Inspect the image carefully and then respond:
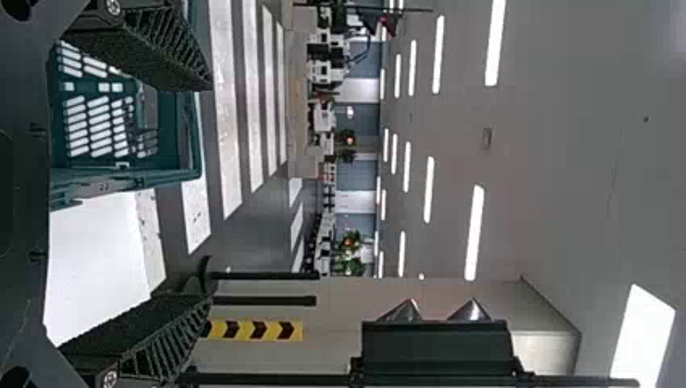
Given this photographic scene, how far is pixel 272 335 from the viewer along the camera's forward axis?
2.395 metres

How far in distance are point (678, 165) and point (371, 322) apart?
5.517 ft

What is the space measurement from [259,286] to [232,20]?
2.451 m

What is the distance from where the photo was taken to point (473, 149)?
443.8 cm

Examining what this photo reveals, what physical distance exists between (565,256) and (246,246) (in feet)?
9.852

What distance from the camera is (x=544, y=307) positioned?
2.674 meters

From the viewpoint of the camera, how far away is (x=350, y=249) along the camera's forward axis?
11.034 metres

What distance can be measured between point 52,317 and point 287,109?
6.229m

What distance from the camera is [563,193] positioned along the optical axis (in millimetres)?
2597

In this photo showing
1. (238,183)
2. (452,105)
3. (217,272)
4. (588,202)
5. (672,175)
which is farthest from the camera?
(452,105)

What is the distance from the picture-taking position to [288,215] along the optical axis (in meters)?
6.666

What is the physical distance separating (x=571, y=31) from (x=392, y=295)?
2404mm

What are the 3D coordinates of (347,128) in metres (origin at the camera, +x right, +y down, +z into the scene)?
(0.135, -2.253, 12.383)

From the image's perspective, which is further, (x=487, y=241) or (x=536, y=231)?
(x=487, y=241)

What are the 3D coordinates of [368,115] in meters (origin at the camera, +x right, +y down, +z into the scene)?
(0.869, -2.691, 12.289)

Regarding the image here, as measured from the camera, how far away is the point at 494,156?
3828 millimetres

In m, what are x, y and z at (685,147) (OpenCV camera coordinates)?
(1.636, -0.213, 1.666)

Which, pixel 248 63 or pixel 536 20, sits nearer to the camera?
pixel 536 20

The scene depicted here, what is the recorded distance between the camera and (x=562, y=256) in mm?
2596

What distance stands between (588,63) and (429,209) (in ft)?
14.291

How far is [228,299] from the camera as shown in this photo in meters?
2.361

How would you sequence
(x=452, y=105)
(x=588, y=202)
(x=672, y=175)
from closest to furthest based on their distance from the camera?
1. (x=672, y=175)
2. (x=588, y=202)
3. (x=452, y=105)

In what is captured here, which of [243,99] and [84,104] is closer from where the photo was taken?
[84,104]
